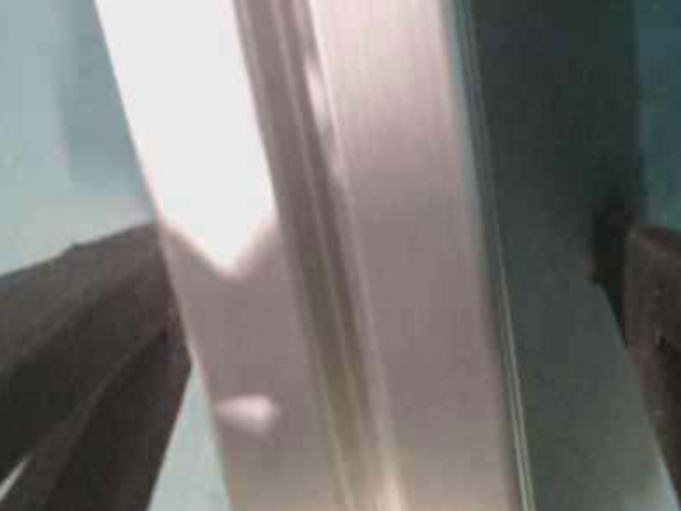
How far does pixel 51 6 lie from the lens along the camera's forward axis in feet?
0.509

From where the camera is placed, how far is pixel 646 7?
0.149 meters

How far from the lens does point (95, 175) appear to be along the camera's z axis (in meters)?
0.166

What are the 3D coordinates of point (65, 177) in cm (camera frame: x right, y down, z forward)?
(-4.0, -1.1, 16.6)

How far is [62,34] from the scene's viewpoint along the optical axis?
0.157 meters

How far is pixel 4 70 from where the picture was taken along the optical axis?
0.160 m

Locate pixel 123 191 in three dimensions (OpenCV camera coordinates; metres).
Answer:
(-0.031, -0.009, 0.167)

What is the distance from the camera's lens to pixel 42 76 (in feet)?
0.524

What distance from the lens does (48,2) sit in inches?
6.09

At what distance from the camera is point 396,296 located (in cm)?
12.1

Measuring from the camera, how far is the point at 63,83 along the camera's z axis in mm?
160
